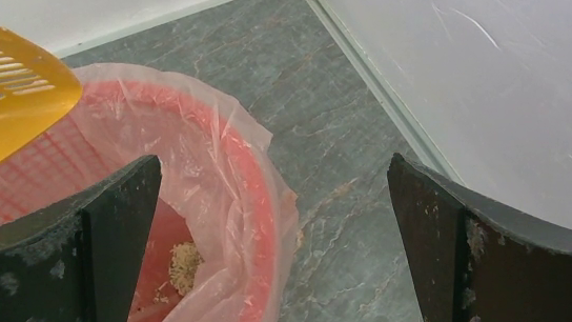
Q: Where does the yellow scoop located at (7, 88) sit laterally compared with the fingertips? A rough figure will do.
A: My estimate is 13 centimeters to the left.
Q: What is the Euclidean distance from the gripper fingertips to the pink bag located at (227, 199)? A rough figure will do.
A: Looks like 16 centimeters.
Q: How far ahead, along the approach direction, is the yellow scoop located at (7, 88) from the gripper fingers? A rough figure will do.
A: About 6 centimeters along the axis.
